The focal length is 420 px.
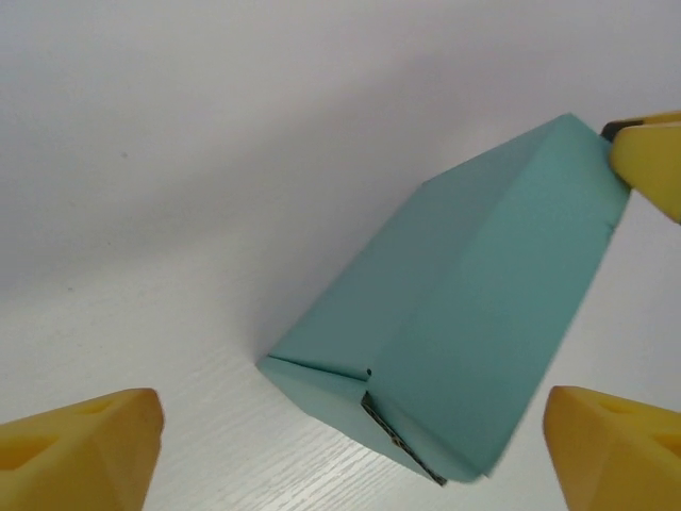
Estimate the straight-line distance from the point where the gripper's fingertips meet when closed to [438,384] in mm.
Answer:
33

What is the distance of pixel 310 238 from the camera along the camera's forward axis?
0.223m

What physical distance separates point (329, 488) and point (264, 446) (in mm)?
42

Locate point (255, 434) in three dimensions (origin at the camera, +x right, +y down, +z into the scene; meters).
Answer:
(-0.039, 0.085, 0.197)

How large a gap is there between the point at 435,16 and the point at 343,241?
181 millimetres

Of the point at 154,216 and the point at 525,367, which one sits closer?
the point at 525,367

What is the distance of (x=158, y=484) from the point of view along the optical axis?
17.5 cm

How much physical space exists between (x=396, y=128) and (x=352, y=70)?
43 mm

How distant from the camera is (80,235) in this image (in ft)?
0.572

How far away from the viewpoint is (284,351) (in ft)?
0.608

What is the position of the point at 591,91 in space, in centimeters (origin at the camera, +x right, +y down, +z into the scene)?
(22.6, -14.6, 36.7)

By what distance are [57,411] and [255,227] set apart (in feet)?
0.452

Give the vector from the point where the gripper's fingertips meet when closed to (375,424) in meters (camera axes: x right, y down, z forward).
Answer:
(0.009, 0.015, 0.028)

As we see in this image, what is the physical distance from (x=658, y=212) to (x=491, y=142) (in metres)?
0.222

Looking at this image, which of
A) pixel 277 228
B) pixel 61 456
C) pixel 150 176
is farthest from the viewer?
pixel 277 228

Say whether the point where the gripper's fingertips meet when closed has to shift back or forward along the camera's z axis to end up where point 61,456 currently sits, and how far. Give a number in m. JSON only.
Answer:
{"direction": "back", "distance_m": 0.029}

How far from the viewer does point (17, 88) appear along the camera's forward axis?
0.171 m

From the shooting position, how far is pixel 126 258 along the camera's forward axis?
18.1 cm

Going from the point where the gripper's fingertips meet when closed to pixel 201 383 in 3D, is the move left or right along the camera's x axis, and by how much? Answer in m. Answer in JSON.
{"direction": "left", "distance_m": 0.064}

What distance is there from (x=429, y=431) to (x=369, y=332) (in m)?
0.035

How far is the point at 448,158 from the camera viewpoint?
0.277 metres

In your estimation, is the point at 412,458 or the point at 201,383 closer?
the point at 412,458

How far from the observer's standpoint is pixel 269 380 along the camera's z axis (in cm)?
20.1

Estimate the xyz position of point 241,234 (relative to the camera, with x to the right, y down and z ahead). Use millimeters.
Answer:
(-48, -10, 206)

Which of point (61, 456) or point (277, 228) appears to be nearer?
point (61, 456)

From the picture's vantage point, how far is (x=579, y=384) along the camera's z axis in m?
0.309

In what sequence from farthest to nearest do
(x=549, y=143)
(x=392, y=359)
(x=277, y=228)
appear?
(x=277, y=228) > (x=549, y=143) > (x=392, y=359)
